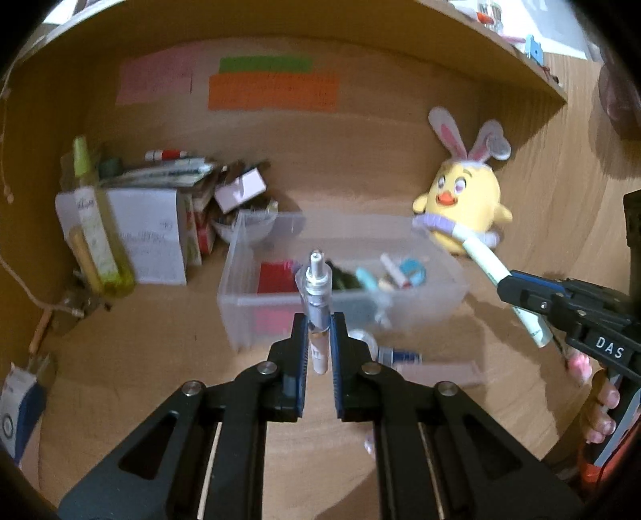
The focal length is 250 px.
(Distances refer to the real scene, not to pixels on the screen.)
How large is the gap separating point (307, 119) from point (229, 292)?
11.95 inches

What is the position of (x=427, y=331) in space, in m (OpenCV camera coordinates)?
(0.128, 0.086, 0.269)

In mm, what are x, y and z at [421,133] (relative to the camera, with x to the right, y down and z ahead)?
(192, -241, 399)

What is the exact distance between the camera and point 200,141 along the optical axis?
1.088 ft

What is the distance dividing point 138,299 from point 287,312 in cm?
22.2

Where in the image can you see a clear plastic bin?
(240, 296)

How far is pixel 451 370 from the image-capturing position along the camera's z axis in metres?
0.217

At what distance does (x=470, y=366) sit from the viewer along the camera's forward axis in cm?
22.3

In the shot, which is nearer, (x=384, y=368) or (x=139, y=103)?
(x=384, y=368)

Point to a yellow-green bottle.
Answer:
(94,236)

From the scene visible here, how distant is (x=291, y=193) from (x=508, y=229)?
16.44 inches

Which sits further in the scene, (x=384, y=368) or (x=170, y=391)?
(x=170, y=391)

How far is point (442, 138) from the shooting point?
39.0cm

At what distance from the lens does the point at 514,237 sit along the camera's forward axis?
0.355 m

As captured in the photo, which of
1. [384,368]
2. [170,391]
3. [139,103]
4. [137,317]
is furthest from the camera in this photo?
[139,103]

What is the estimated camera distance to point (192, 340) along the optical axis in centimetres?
22.9

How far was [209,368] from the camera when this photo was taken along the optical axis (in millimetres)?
206

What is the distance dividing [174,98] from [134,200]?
0.637 feet

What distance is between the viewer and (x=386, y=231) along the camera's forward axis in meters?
0.359
